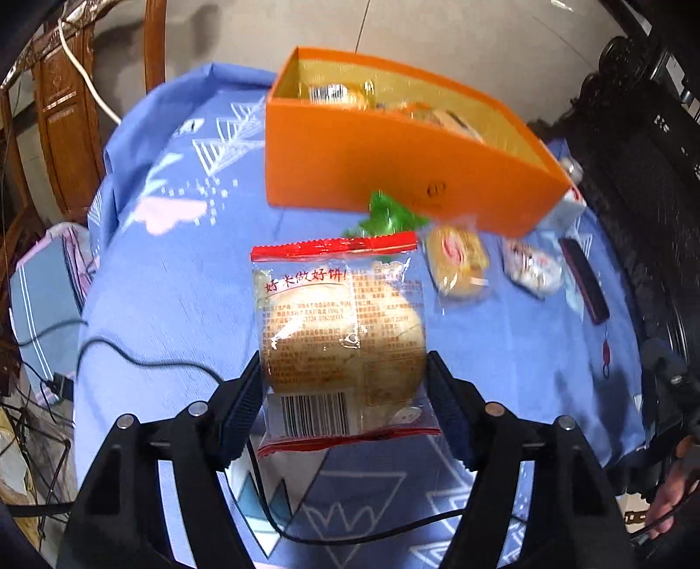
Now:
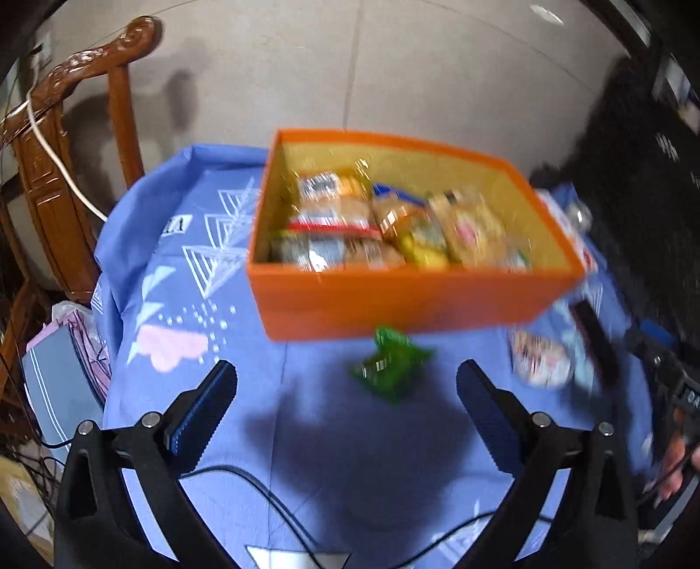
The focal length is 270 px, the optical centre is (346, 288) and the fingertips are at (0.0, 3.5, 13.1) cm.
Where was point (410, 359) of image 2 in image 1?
[404, 223]
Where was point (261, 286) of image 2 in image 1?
[277, 119]
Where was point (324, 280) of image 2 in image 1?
[333, 118]
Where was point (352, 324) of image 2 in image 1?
[351, 192]
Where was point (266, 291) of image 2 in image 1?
[280, 126]
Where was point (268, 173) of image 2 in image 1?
[281, 78]
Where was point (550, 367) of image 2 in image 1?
[542, 263]
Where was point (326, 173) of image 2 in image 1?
[335, 85]
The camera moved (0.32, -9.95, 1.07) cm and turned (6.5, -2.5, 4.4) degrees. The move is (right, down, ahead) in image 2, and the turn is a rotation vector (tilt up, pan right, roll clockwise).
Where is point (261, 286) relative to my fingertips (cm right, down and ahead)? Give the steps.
In image 1: (277, 119)
Lens distortion: too large to triangulate
Depth by eye ≈ 17.1 cm
Right of the camera = (x - centre x) · depth / focal length = (261 - 346) · 17.1 / 270 = -5.4 cm
Down from the camera = (y - centre y) · depth / focal length = (286 - 288) · 17.1 / 270 = -0.1 cm
From the fingertips = (right, down, depth) - fingertips = (-5.4, -0.1, 17.1) - (0.0, 3.5, 13.1) = (-5.4, -3.6, 4.0) cm
Between the fingers? no
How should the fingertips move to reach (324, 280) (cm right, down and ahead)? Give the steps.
In image 1: (333, 118)
Lens distortion: too large to triangulate
Depth by eye ≈ 17.2 cm
Right of the camera = (x - centre x) · depth / focal length = (324 - 346) · 17.2 / 270 = -1.4 cm
Down from the camera = (y - centre y) · depth / focal length = (280 - 288) · 17.2 / 270 = -0.5 cm
From the fingertips = (right, down, depth) - fingertips = (-1.4, -0.5, 17.2) - (0.0, 3.5, 13.1) = (-1.4, -4.0, 4.1) cm
Between the fingers? no
